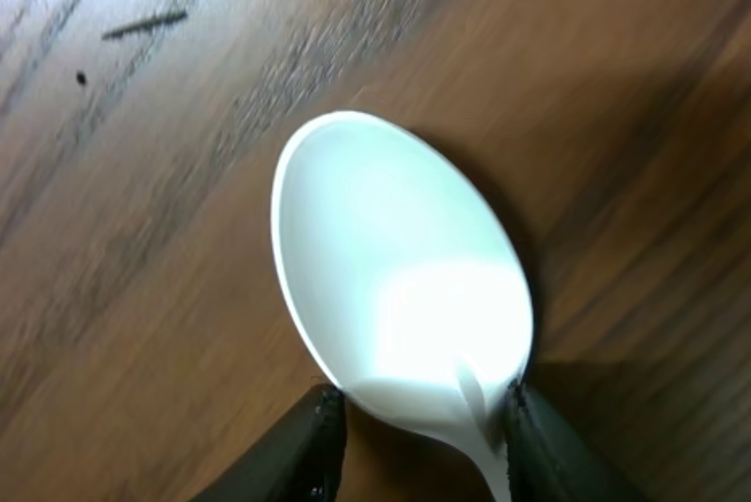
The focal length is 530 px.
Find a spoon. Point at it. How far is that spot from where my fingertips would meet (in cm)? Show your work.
Where the fingertips would meet: at (412, 414), depth ≈ 9.5 cm
Spoon: at (402, 278), depth ≈ 9.5 cm
Forward = object depth − fingertip depth = 9.5 − 9.5 = 0.0 cm
Right of the fingertips ≈ -0.2 cm
Down from the fingertips ≈ -2.5 cm
Total distance = √(forward² + right² + down²) = √(0.0² + (-0.2)² + (-2.5)²) = 2.5 cm
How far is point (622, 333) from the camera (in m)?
0.10
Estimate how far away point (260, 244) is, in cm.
9.4
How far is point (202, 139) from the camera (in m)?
0.09
